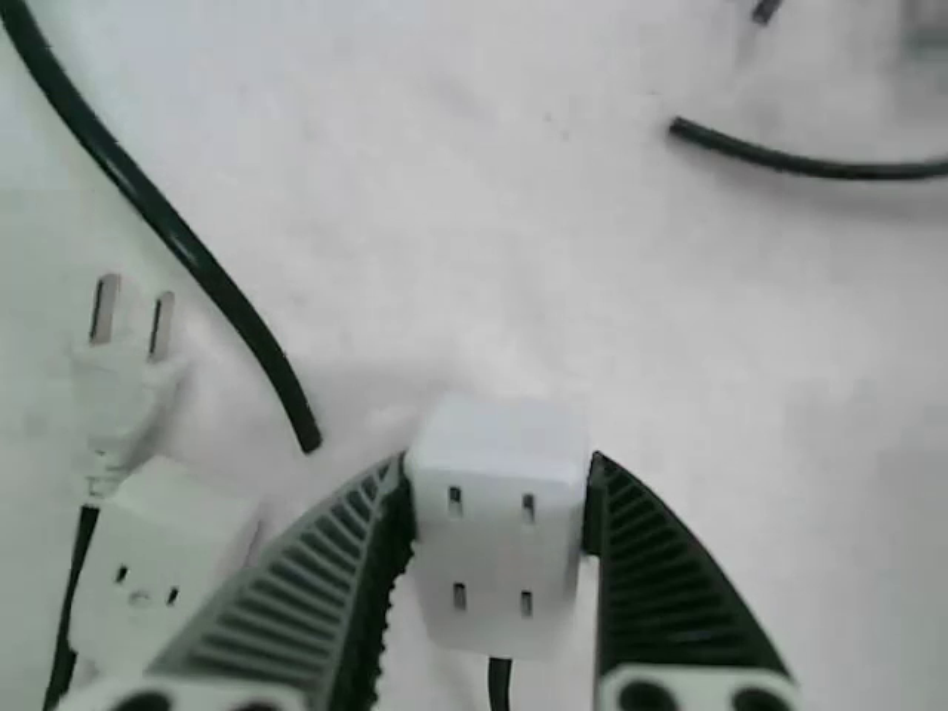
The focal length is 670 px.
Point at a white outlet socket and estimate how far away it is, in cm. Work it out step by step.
Location: (496, 556)
Opposite edges: (415, 521), (581, 533)
Size in pixels = sqrt((581 - 415)^2 + (533 - 521)^2) = 166 px
Actual size ≈ 2.9 cm
Depth = focal length * actual size / size in pixels = 670 * 2.9 / 166 = 11.7 cm
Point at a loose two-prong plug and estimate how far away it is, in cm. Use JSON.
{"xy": [123, 357], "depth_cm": 15.9}
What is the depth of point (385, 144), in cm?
14.1
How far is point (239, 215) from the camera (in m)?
0.148
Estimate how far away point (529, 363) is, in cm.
15.2
